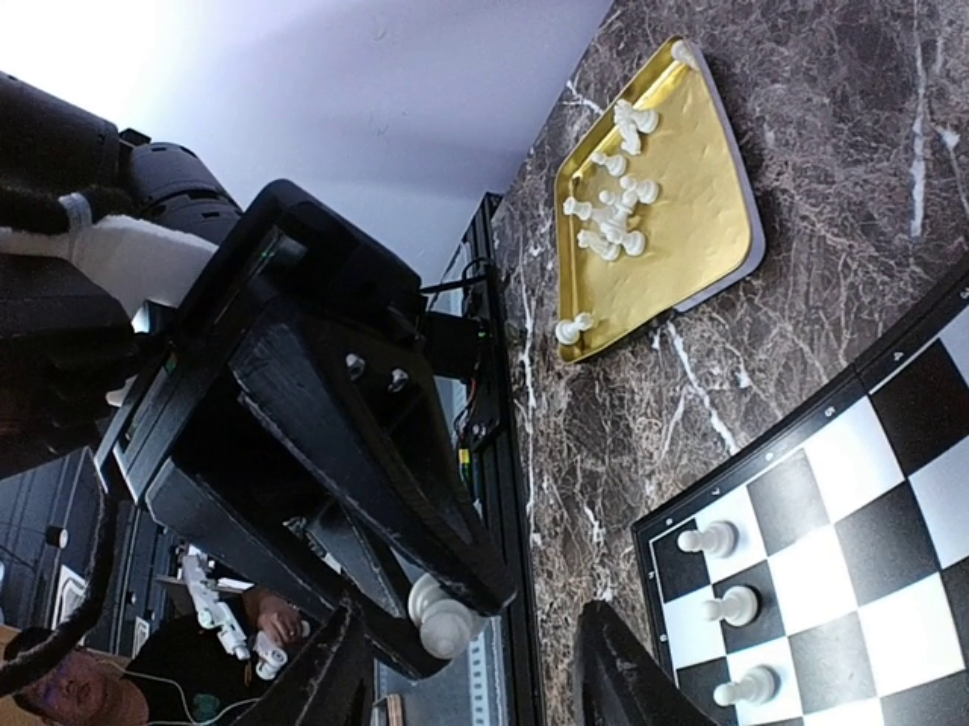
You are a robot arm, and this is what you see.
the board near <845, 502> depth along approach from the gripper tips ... 4.4 cm
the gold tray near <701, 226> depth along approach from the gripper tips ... 20.1 cm
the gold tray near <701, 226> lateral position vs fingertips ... right by 12.3 cm
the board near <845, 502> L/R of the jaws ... right
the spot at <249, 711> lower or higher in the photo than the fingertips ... lower
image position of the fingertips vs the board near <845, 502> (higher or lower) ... lower
